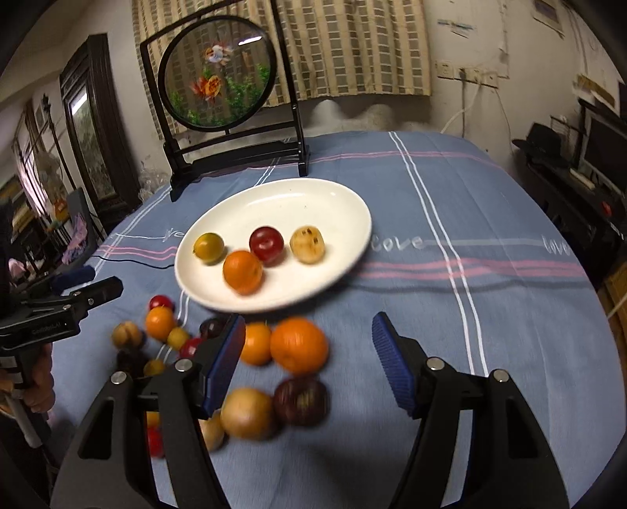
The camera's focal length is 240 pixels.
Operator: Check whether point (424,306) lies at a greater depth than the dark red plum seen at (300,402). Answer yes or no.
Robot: Yes.
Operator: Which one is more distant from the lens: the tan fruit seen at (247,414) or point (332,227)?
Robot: point (332,227)
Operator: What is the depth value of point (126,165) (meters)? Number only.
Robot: 1.178
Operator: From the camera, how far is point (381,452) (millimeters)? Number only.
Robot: 122
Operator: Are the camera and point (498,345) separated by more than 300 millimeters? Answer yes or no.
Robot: No.
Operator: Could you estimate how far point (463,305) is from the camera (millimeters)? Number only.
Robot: 194
